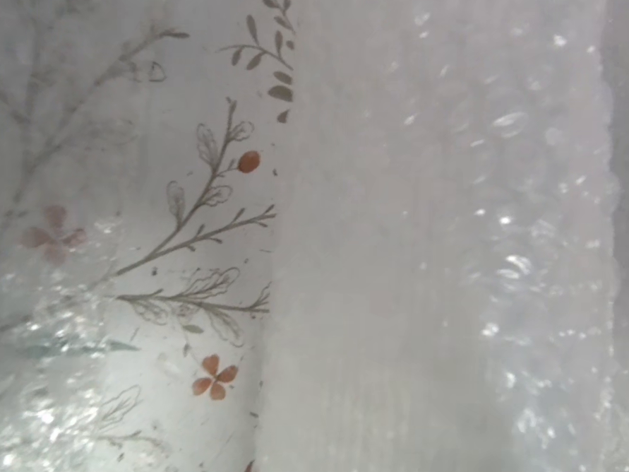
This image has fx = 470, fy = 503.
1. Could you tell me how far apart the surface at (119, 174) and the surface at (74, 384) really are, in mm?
53
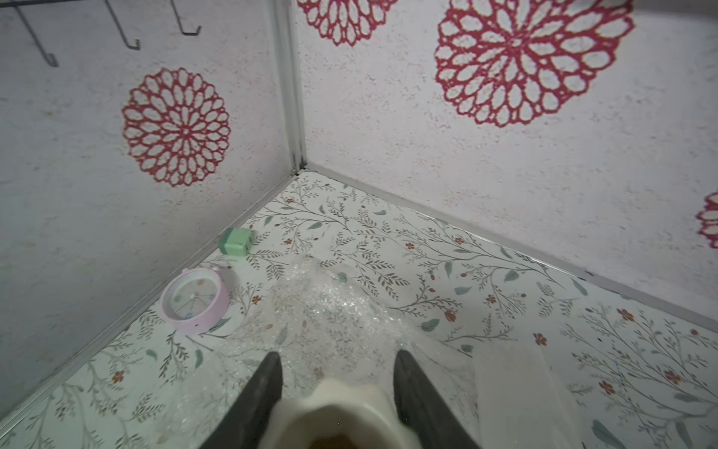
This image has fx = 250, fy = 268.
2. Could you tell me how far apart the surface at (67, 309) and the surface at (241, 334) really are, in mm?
247
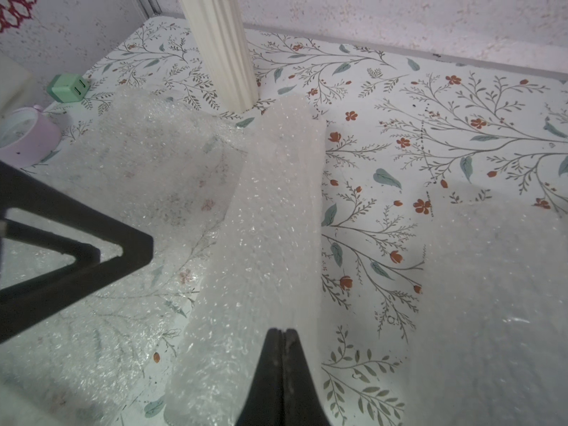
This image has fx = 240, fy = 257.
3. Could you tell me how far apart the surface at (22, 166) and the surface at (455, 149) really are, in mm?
594
